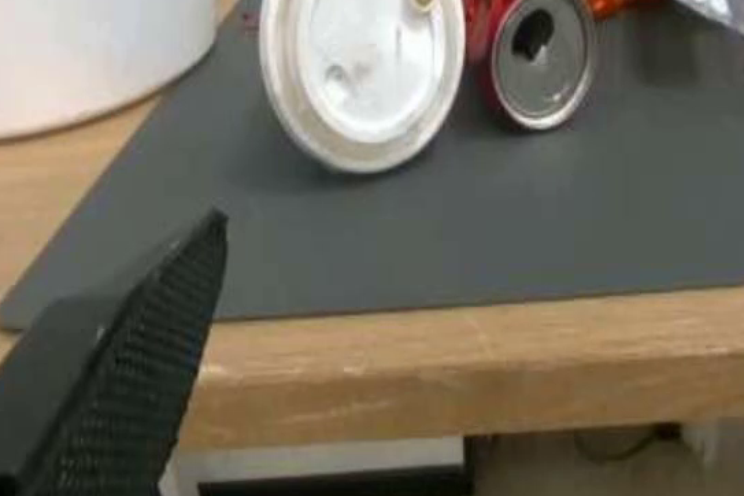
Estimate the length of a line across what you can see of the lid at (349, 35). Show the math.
Physical size ~ 8.7 cm
Edges: (259, 35), (463, 35)
Apparent size = 463 - 259 = 204 px
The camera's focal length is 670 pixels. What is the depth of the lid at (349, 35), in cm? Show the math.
Depth = focal length * physical size / apparent size = 670 * 8.7 / 204 = 28.6 cm
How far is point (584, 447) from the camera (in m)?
1.202
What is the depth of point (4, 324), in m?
0.237
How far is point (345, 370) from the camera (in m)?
0.206
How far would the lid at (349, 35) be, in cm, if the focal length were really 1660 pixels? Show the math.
Depth = focal length * physical size / apparent size = 1660 * 8.7 / 204 = 70.8 cm
